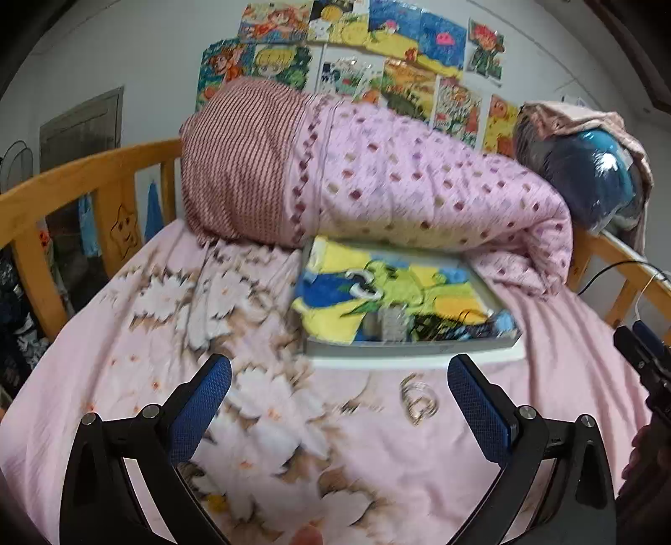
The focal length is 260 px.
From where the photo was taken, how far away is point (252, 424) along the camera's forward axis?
7.64 inches

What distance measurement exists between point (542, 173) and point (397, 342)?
2.416 feet

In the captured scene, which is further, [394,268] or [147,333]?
[394,268]

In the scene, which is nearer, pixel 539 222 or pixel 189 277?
pixel 189 277

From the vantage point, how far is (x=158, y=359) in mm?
231

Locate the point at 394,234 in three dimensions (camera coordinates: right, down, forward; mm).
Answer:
(107, -90, 465)

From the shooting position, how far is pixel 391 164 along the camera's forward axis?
1.398 ft

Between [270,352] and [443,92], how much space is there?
1.282 meters

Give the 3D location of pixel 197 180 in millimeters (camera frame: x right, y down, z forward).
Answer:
(-264, -193, 409)

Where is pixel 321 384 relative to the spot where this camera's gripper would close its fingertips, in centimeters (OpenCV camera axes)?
(-1.6, 7.6, 13.5)

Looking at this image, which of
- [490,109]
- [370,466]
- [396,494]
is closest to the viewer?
[396,494]

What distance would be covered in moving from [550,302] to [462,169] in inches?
14.60

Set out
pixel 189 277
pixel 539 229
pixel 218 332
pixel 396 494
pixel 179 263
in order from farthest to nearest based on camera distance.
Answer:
pixel 539 229 → pixel 179 263 → pixel 189 277 → pixel 218 332 → pixel 396 494

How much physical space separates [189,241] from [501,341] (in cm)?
59.1

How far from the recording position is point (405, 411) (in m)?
0.247

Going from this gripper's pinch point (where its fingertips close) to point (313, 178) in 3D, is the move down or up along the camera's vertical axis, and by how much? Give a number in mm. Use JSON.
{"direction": "up", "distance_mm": 209}

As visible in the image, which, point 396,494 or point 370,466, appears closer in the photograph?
point 396,494

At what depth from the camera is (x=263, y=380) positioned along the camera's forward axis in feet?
0.834

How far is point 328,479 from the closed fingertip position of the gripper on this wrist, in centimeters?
13.7

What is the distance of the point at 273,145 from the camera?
16.15 inches

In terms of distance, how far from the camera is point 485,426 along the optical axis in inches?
2.66

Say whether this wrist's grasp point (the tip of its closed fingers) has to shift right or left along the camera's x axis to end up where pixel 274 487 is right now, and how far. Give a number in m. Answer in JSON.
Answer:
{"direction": "left", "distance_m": 0.052}

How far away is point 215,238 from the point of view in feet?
1.550

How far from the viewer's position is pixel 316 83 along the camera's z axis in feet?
2.764

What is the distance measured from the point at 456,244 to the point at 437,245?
0.042 metres

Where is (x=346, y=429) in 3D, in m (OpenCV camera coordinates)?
(0.009, 0.141, 0.218)

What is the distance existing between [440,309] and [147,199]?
1.335 metres
